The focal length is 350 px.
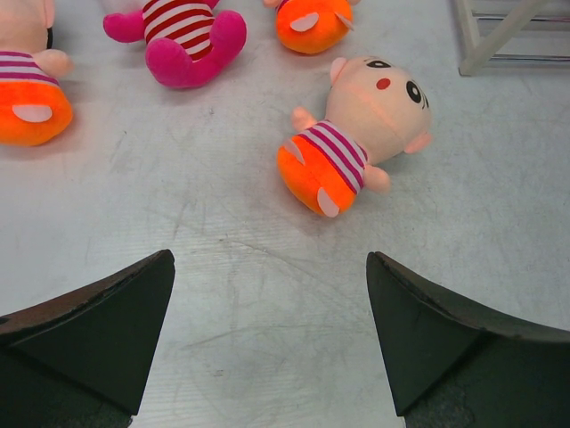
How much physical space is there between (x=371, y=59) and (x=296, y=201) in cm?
16.1

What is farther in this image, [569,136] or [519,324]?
[569,136]

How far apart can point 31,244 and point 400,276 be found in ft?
1.208

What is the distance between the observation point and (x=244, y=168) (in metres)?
0.385

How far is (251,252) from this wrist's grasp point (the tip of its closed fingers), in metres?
0.219

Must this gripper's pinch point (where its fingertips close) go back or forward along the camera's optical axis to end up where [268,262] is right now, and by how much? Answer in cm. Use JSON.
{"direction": "forward", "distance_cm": 21.7}

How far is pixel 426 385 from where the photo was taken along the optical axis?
3.45 inches

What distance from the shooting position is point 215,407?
33.1 cm

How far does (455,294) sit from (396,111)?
25.7 cm

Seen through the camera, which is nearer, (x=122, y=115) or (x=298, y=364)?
(x=298, y=364)

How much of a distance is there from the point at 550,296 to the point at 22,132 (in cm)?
57.7

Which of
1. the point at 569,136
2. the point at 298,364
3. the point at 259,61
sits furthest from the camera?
the point at 569,136

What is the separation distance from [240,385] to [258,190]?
198mm

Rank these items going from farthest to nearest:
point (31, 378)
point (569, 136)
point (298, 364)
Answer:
point (569, 136), point (298, 364), point (31, 378)

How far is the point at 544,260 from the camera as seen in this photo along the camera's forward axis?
40.3cm

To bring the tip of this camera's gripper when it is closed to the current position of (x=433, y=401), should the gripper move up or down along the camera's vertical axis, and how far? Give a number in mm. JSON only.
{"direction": "down", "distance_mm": 27}

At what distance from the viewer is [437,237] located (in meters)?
0.394

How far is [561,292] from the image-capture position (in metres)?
0.397

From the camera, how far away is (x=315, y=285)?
367 mm

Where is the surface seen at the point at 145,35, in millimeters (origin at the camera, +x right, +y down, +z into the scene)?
(-140, -186, 354)

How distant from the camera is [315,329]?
1.172 ft

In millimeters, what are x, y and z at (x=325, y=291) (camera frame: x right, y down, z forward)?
(44, 76, 367)

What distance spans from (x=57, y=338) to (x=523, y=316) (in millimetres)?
452

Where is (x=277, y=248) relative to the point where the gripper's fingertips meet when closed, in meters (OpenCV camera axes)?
(-0.001, 0.015, 0.221)

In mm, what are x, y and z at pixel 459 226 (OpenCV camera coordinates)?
(202, 9, 400)

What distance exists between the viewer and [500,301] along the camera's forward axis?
1.267ft

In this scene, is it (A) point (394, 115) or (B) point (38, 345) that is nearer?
(B) point (38, 345)
